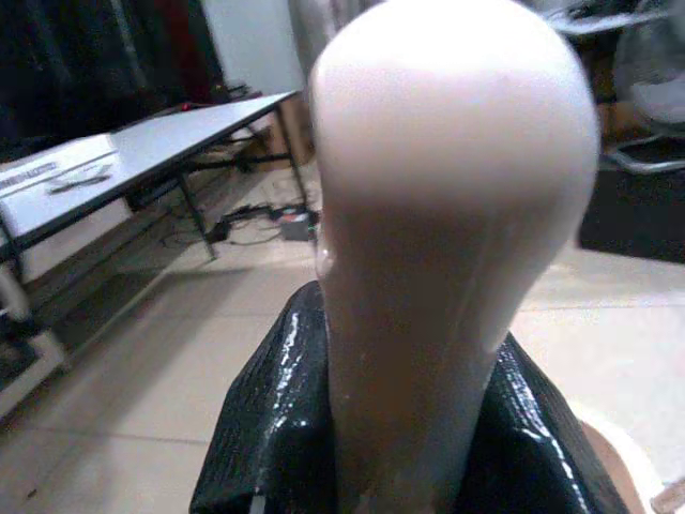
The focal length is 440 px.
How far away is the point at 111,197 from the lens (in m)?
0.816

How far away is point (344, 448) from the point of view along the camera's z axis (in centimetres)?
6.0

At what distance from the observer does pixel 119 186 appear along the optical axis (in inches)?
32.66

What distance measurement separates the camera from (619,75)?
3.456 feet

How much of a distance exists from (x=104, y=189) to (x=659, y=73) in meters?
1.255

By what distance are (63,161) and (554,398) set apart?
1.219 metres

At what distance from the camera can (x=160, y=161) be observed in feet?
3.001

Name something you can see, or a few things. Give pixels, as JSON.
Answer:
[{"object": "broom handle", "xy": [450, 246]}]

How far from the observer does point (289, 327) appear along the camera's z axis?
2.66 inches

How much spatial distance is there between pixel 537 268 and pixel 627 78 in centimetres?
127.0

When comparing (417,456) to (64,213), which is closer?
(417,456)

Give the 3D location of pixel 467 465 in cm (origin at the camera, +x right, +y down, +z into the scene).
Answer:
(1.7, 2.9, 6.2)

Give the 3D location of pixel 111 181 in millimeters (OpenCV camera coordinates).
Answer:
(-455, -150, 857)

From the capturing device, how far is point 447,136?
0.151 ft

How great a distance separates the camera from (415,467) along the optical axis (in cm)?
5.8

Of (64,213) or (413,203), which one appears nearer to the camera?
(413,203)
